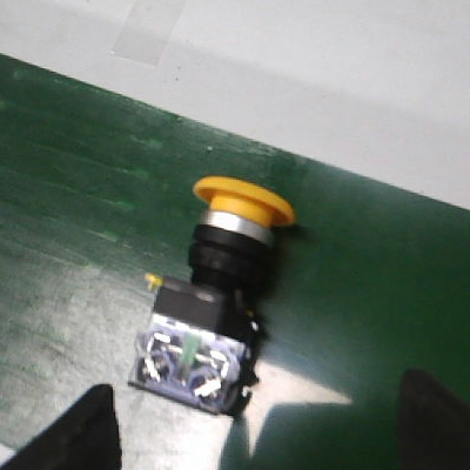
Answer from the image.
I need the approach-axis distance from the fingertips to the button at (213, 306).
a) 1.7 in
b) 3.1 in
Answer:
b
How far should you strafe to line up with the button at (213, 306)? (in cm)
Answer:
1.6 cm to the left.
